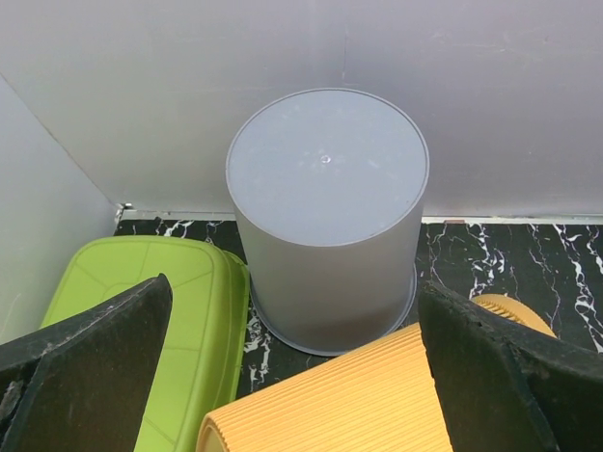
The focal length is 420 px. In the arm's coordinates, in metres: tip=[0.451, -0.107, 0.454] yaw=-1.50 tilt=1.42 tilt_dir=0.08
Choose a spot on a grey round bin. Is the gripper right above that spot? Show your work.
Grey round bin: at (327, 159)
Spot straight below the gripper: (322, 430)
Offset right in the picture ≈ 0.017 m
Offset up in the picture ≈ 0.206 m
Picture right, in the arm's axes = (cos(yaw), sin(yaw)) = (cos(-1.50), sin(-1.50)) = (0.071, -0.997)
Picture up, in the arm's axes = (-sin(yaw), cos(yaw)) = (0.997, 0.071)
Move = offset right · picture right + offset up · picture up = 0.017 · (0.071, -0.997) + 0.206 · (0.997, 0.071) = (0.207, -0.002) m
New position = tip + move = (0.451, -0.107) + (0.207, -0.002) = (0.658, -0.109) m
Length of the move = √(0.207² + (-0.002)²) = 0.207 m
Lined up (within 0.02 m)? 0.207 ≥ 0.02, so no
